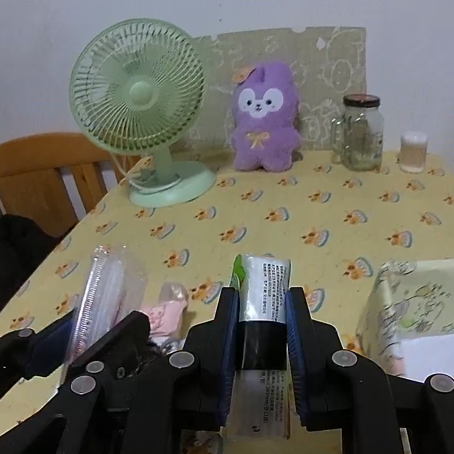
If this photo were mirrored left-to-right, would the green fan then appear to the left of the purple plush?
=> no
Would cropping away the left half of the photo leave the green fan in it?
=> no
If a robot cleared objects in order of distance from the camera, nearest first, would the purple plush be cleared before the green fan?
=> no
